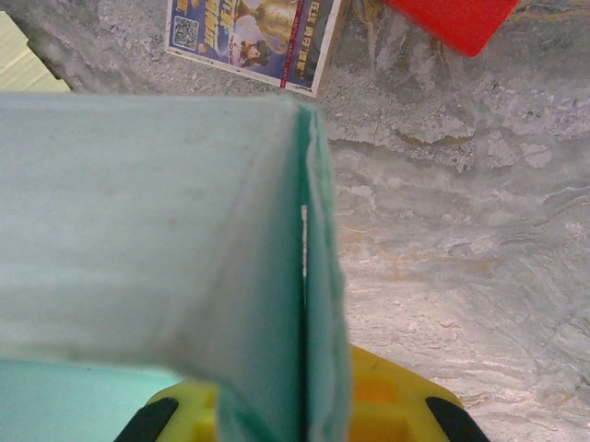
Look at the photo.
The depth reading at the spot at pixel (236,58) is 186 millimetres.
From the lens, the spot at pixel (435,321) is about 240 millimetres away.
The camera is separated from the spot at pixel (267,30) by 176 millimetres.
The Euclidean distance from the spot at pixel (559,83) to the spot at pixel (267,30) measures 142 millimetres.
